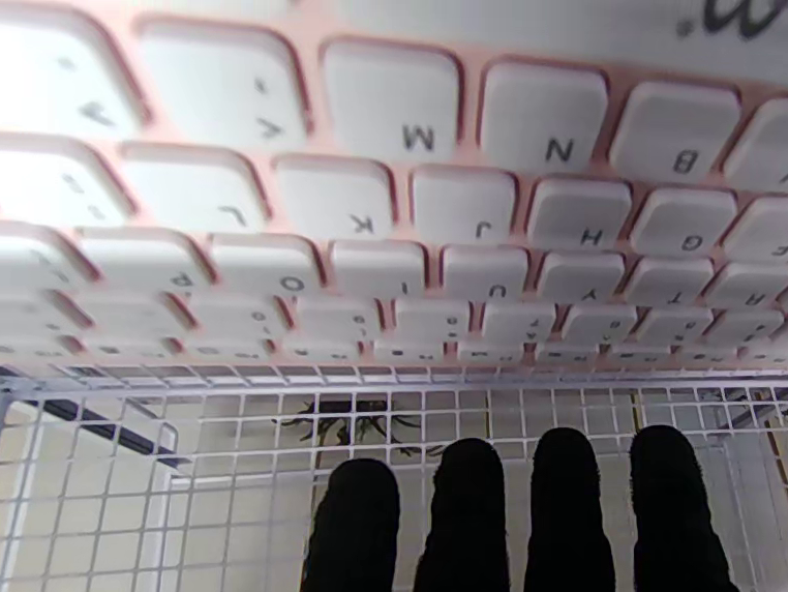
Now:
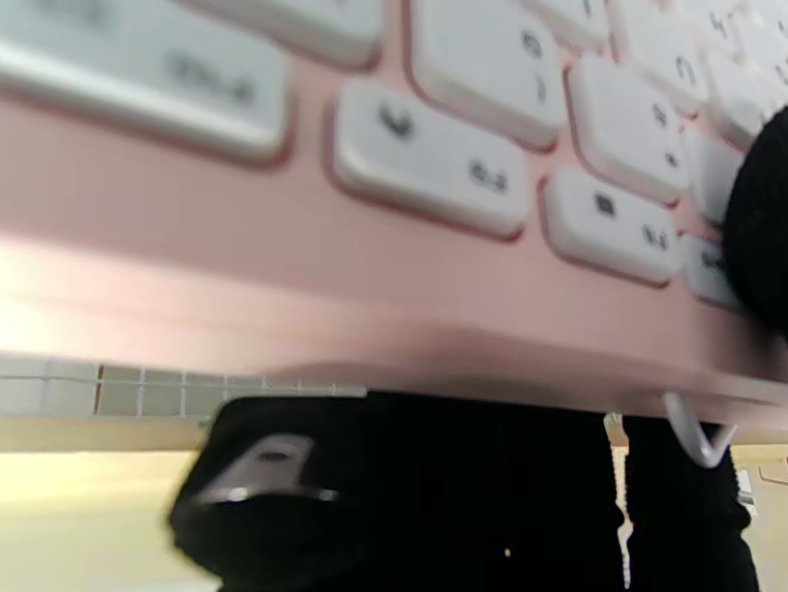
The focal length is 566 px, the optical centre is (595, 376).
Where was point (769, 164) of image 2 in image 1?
moved
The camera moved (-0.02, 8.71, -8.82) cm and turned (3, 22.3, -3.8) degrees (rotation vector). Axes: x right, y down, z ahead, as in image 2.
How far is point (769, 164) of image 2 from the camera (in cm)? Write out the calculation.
Match in image 1: it moved, so can't triangulate
Estimated depth ≈ 8.6 cm
